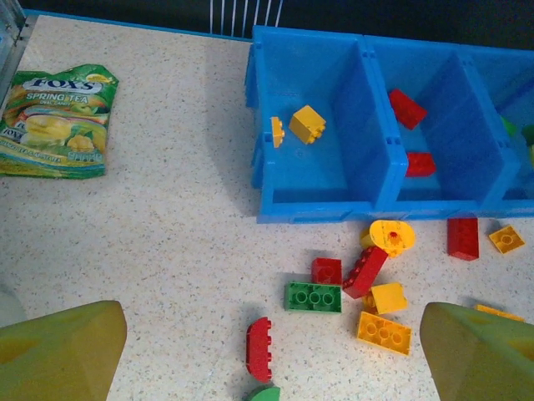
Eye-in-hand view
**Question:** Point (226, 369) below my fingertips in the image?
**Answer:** Yes.

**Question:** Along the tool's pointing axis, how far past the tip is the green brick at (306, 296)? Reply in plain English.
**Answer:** 21.8cm from the fingertips.

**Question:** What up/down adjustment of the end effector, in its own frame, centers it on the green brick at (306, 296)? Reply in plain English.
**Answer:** It's 19.8cm down in the gripper's frame.

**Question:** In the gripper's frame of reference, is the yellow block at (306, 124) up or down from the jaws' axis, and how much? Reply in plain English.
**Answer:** It's 4.2cm down.

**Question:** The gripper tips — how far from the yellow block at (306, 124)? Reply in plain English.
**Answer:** That's about 39.7cm.

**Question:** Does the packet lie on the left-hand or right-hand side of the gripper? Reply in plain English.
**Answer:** Should be left.

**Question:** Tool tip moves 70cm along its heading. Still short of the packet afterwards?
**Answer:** no

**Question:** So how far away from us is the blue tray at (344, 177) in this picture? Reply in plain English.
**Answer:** Looks like 47.2cm.

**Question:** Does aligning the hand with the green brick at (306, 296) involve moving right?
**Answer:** yes

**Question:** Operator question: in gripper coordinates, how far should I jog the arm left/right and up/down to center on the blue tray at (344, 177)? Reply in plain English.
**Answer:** It's 10.4cm to the right and 11.3cm down.

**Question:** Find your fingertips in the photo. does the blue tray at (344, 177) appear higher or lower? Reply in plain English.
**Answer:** In the photo, the blue tray at (344, 177) appears higher than the fingertips.

